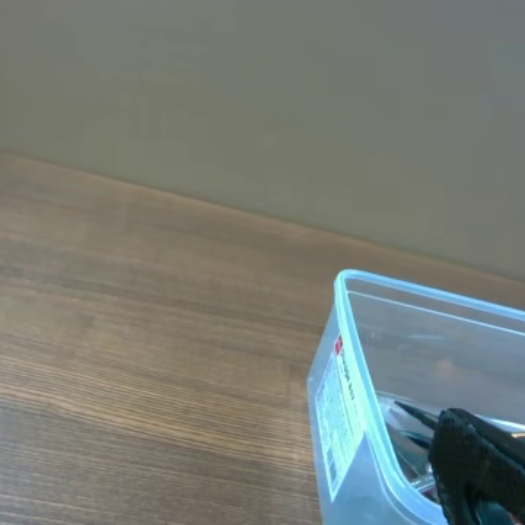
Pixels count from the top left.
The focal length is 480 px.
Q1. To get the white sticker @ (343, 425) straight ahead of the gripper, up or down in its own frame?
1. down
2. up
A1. 1. down

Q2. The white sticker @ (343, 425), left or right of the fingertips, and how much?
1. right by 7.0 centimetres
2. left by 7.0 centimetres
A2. 1. right by 7.0 centimetres

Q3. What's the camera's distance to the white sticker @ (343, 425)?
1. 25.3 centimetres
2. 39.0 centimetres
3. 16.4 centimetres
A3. 1. 25.3 centimetres

